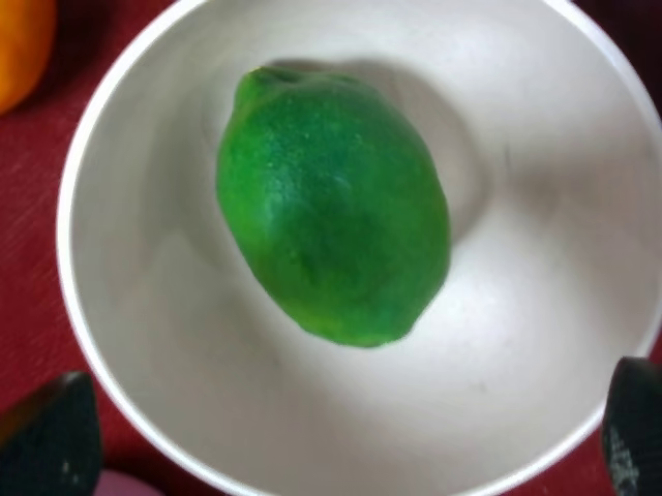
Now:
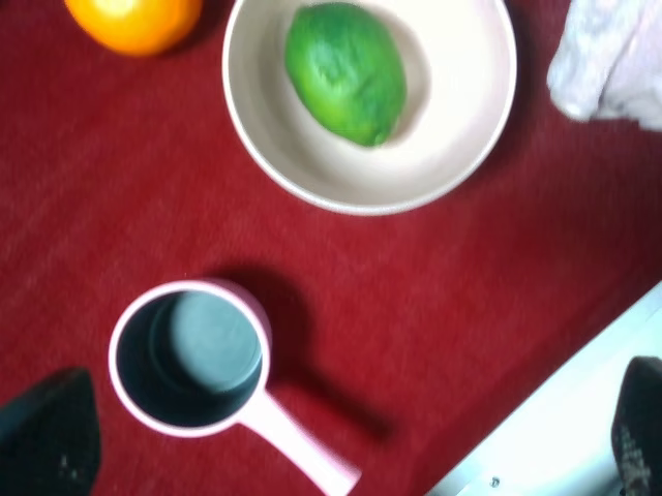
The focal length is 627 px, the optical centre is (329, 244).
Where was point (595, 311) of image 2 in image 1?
out of view
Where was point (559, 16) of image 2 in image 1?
out of view
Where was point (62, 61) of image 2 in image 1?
out of view
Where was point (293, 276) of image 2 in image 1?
hidden
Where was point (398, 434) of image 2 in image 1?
out of view
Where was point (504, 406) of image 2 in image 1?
out of view
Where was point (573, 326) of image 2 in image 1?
out of view
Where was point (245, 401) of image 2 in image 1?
out of view
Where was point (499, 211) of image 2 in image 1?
hidden
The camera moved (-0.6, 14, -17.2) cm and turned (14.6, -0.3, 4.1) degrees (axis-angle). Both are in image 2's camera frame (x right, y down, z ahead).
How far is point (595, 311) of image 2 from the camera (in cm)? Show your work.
In image 1: out of view, so can't triangulate
Depth ~ 40.2 cm
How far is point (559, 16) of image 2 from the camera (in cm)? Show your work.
In image 1: out of view, so can't triangulate
Depth ~ 38.8 cm
